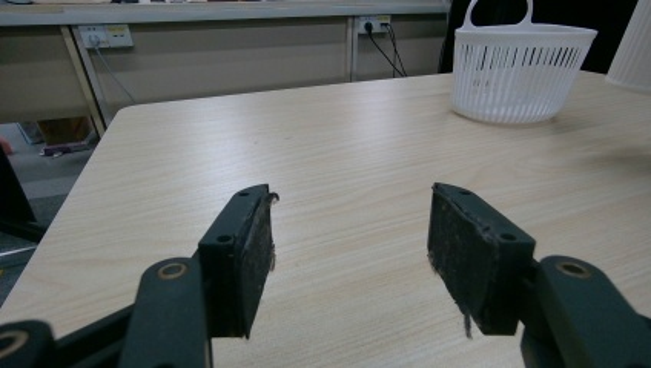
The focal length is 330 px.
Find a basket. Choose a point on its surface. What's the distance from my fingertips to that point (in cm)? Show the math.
Where the fingertips would meet: at (353, 206), depth ≈ 11.4 cm
Basket: at (518, 60), depth ≈ 35.3 cm
Ahead = object depth - fingertip depth = 35.3 - 11.4 = 23.9 cm
Right of the fingertips ≈ 19.6 cm
Down from the fingertips ≈ -14.0 cm
Total distance = √(ahead² + right² + down²) = √(23.9² + 19.6² + (-14.0)²) = 33.9 cm
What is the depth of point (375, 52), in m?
1.782
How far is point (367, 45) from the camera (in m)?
1.750
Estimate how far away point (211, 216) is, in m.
0.234
